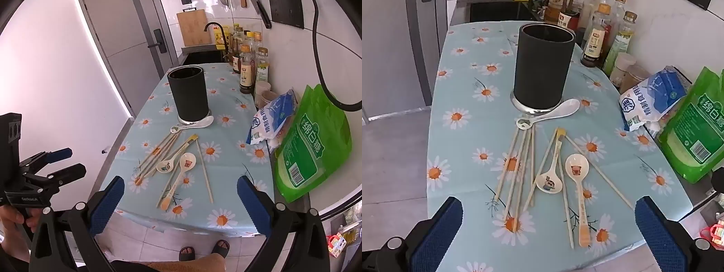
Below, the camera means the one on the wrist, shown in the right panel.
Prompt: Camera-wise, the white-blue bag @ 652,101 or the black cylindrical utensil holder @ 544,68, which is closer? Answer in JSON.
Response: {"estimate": "black cylindrical utensil holder"}

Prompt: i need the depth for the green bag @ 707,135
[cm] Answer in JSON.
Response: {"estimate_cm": 33.7}

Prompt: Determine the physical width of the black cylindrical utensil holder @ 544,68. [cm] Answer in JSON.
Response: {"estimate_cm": 10.0}

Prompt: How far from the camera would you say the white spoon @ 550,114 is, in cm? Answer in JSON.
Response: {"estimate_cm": 44.1}

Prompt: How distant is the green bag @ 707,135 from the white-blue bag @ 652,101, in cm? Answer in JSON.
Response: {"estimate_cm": 15.5}

